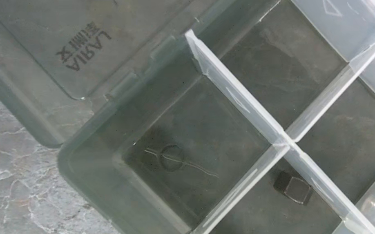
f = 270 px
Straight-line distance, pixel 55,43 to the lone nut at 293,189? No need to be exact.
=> 16 centimetres
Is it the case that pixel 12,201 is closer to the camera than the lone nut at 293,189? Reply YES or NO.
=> NO
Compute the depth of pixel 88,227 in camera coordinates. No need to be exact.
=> 18 centimetres
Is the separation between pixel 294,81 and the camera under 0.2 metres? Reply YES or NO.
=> YES
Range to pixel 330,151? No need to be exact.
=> 16 centimetres
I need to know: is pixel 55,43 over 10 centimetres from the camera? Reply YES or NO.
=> YES
